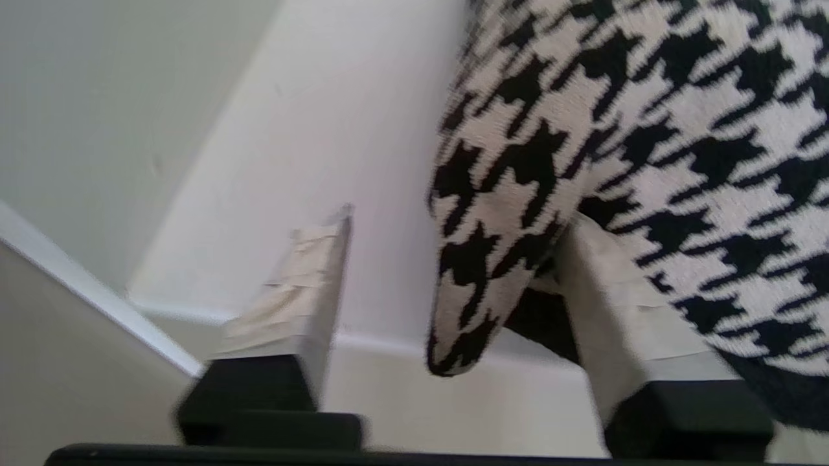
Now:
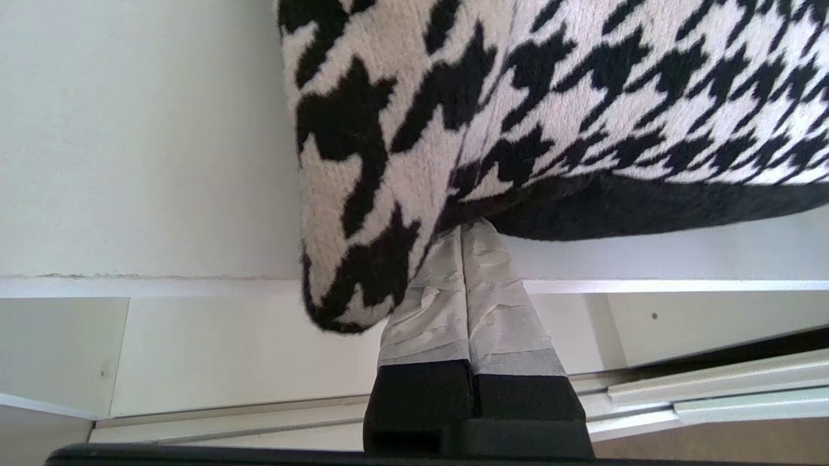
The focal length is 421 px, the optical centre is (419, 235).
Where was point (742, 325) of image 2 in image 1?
out of view
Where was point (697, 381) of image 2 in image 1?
out of view
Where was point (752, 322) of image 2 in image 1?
out of view
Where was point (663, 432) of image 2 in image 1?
out of view
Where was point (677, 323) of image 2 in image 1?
out of view
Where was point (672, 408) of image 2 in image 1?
out of view
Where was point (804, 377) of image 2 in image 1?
out of view
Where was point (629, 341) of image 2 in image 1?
out of view
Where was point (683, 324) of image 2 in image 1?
out of view
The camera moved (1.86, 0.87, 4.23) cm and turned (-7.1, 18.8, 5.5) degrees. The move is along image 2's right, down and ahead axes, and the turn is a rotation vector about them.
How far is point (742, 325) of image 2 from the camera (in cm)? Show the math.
In image 1: out of view, so can't triangulate
Depth by eye ≈ 53.3 cm
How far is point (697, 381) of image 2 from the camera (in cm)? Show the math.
In image 1: out of view, so can't triangulate
Depth by eye ≈ 57.9 cm
